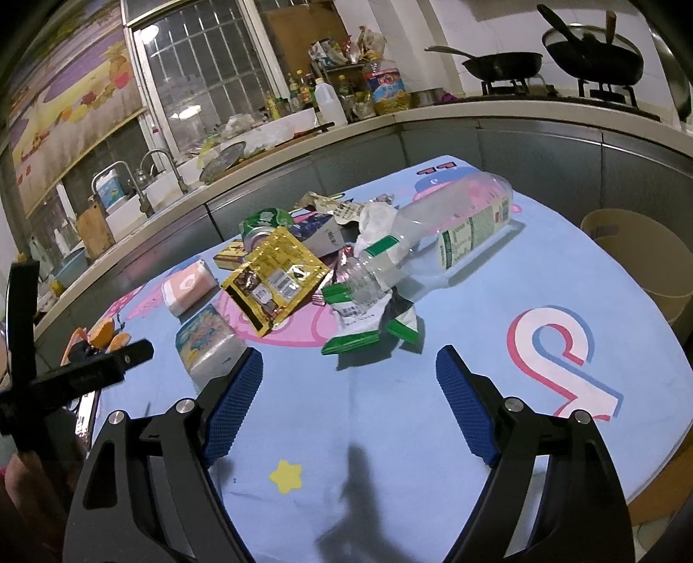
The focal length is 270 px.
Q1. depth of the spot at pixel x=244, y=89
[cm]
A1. 121.0 cm.

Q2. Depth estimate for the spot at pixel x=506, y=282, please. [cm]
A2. 20.7 cm.

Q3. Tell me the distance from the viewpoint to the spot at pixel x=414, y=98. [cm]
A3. 104.2 cm.

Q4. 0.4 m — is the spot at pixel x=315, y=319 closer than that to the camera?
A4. Yes.

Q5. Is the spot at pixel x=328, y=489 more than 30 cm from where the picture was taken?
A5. No.

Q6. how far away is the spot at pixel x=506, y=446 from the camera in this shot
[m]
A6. 0.053 m.

